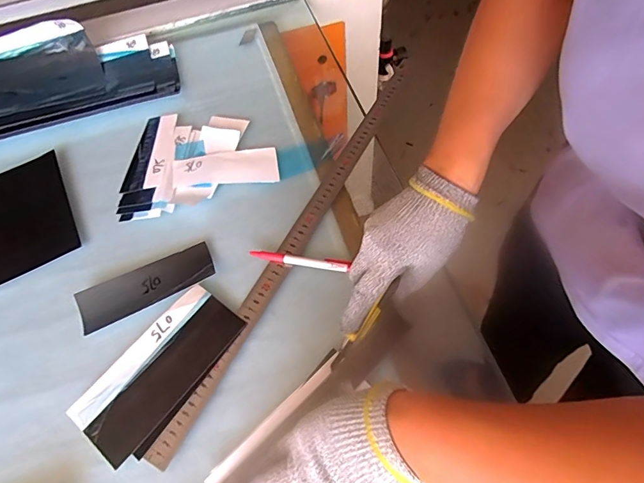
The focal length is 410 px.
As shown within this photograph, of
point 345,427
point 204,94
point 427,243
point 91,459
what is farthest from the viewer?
point 204,94

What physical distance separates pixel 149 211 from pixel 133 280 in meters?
0.093

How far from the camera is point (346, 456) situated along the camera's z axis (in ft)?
0.979

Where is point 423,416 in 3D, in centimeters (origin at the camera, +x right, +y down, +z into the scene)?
(6.5, 11.2, 26.7)

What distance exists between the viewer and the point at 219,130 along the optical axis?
581 mm

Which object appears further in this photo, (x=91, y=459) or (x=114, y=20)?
(x=114, y=20)

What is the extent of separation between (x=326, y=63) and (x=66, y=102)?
49.8 cm

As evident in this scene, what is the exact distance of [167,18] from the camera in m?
0.780

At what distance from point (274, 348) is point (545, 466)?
0.906 feet

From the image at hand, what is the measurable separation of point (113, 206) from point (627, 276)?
0.558 m

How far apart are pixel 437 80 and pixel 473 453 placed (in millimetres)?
1763

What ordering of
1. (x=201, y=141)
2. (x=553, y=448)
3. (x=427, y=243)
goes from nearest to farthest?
(x=553, y=448), (x=427, y=243), (x=201, y=141)

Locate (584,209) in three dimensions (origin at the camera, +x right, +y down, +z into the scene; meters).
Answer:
(0.236, -0.029, 0.375)

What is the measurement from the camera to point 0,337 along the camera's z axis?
0.459 meters

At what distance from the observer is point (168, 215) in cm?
51.4

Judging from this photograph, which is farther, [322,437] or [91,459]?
[91,459]

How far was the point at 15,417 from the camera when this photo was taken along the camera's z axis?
41.5cm

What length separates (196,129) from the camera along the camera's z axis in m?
0.586

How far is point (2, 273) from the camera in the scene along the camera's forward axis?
1.605 ft

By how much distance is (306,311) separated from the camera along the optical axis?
45.0 cm

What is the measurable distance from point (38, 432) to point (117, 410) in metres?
0.082

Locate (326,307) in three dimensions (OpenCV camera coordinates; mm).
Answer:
(5, 71, 447)

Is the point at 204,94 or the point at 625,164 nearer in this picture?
the point at 625,164
